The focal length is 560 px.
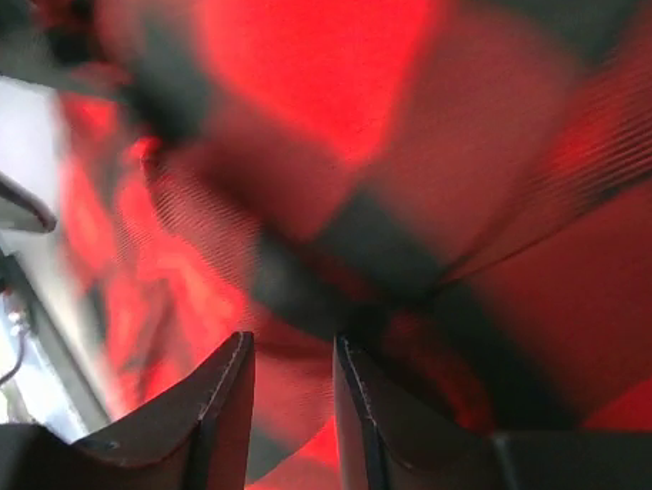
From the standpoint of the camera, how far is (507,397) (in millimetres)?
108

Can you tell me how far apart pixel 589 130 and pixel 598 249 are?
0.02 metres

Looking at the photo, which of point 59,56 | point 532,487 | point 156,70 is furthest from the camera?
point 59,56

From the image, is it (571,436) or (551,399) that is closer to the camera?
(571,436)

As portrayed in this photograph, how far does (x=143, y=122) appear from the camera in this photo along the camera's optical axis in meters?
0.18

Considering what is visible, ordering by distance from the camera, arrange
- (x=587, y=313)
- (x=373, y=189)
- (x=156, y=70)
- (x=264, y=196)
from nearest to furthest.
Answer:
(x=587, y=313), (x=373, y=189), (x=264, y=196), (x=156, y=70)

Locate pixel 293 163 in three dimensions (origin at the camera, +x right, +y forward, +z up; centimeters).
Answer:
(-0.8, 12.8, 1.8)

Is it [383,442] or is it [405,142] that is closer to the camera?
[383,442]

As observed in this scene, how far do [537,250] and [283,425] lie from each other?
95 millimetres

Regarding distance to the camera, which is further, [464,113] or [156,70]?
[156,70]

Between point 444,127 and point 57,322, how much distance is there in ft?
1.73

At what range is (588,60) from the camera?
8.2cm

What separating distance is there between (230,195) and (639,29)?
94mm

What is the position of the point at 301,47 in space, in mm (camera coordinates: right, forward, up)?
(-5, 115, 40)

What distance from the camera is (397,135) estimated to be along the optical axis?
4.18 inches

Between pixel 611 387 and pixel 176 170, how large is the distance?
4.52 inches

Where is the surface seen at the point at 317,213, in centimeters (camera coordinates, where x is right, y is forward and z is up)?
(-0.2, 12.7, 0.7)

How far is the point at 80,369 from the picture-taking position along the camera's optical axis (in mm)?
521

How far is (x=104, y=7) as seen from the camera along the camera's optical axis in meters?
0.18

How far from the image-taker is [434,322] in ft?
0.37

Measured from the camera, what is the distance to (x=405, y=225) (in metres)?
0.11

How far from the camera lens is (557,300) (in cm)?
9.6

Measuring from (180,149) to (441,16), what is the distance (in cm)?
8.5
